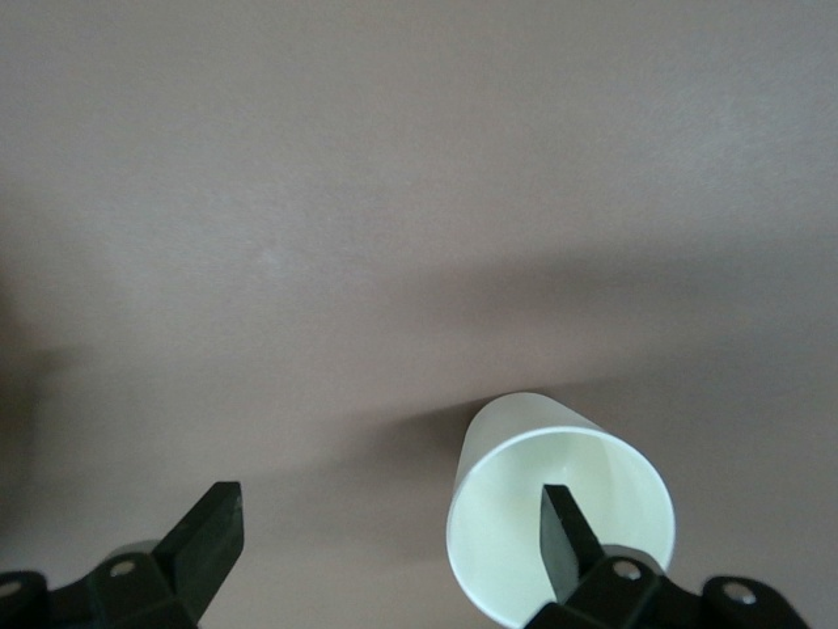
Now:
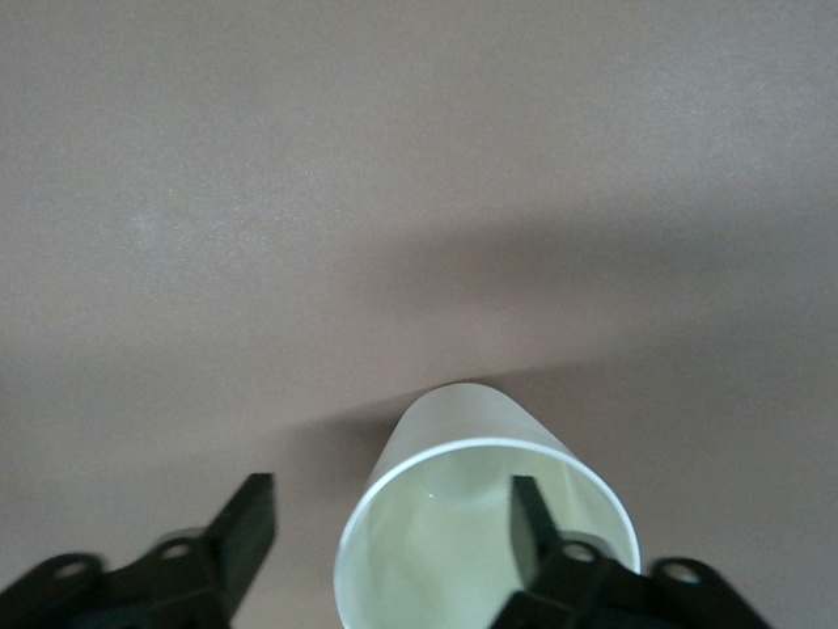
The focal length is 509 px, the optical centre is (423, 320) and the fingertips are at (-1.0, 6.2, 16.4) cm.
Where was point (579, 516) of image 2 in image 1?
[624, 512]
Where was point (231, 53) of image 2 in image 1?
[350, 127]
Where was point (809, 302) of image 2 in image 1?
[806, 325]
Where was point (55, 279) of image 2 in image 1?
[198, 300]
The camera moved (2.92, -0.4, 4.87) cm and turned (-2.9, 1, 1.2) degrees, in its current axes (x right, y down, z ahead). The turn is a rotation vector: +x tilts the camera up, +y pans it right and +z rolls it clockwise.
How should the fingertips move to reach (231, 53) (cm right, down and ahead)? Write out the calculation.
In image 1: (350, 127)
Lens distortion: small
Corrected for the turn = (350, 127) rotated by (2.9, -1, -1.2) degrees = (335, 98)
Shift in x = 335 − 231 = 104 px
Pixels from centre = 335 − 423 = -88 px
Depth = (focal length × move right − pixels from centre × move ahead) ÷ shift = (509 × 2.92 − (-88) × 4.87) ÷ 104 = (1486.28 − (-428.56)) ÷ 104 = 1914.84 ÷ 104 = 18.4 cm
Right of the camera ≈ -7.1 cm
Down from the camera ≈ -9.7 cm
From the fingertips = (right, down, depth) − fingertips = (-7.1, -9.7, 18.4) − (-1.0, 6.2, 16.4) = (-6.1, -15.9, 2.0) cm
Between the fingers? no
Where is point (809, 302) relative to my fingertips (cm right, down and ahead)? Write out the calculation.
In image 1: (806, 325)
Lens distortion: small, but the point shifts too little to triangulate reliably
Estimated depth ≈ 19.8 cm
Right of the camera ≈ 15.2 cm
Down from the camera ≈ -0.7 cm
From the fingertips = (right, down, depth) − fingertips = (15.2, -0.7, 19.8) − (-1.0, 6.2, 16.4) = (16.2, -6.9, 3.4) cm
Between the fingers? no
